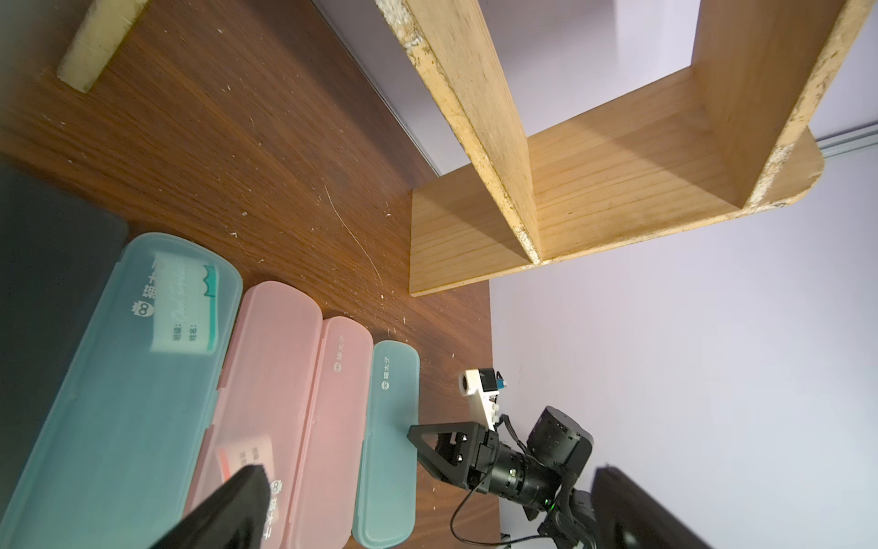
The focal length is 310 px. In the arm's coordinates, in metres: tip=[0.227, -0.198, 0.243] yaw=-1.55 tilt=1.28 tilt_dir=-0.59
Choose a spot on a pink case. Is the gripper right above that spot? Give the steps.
Pink case: pixel (327, 473)
Where the gripper would land: (131, 464)
Error right in the picture ~ 0.157 m
Error up in the picture ~ -0.012 m
Picture right, in the arm's axes = (cos(yaw), sin(yaw)) = (cos(-1.55), sin(-1.55)) = (0.021, -1.000)
Picture up, in the arm's axes = (-sin(yaw), cos(yaw)) = (1.000, 0.021)
Move = error right * picture right + error up * picture up = 0.157 * (0.021, -1.000) + (-0.012) * (1.000, 0.021) = (-0.009, -0.157) m
Target = tip + move = (0.227, -0.198) + (-0.009, -0.157) = (0.218, -0.355) m
Length of the move = sqrt((-0.009)**2 + (-0.157)**2) = 0.157 m
Lined up (within 0.02 m)? 0.157 >= 0.02, so no
